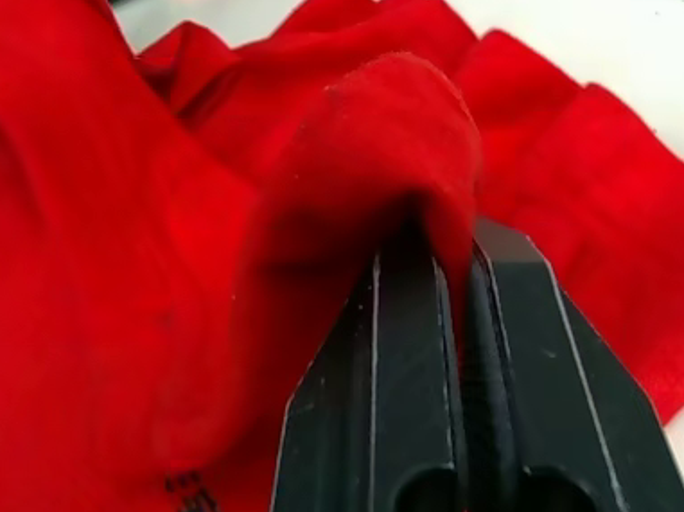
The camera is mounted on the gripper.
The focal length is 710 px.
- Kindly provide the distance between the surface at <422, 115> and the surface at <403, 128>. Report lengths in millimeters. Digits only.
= 5
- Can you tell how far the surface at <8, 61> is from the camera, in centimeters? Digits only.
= 18.5
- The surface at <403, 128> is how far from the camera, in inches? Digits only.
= 3.2
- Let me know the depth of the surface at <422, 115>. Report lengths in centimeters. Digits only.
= 8.4
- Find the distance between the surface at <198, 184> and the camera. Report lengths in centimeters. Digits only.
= 19.1
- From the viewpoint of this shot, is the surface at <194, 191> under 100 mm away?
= No
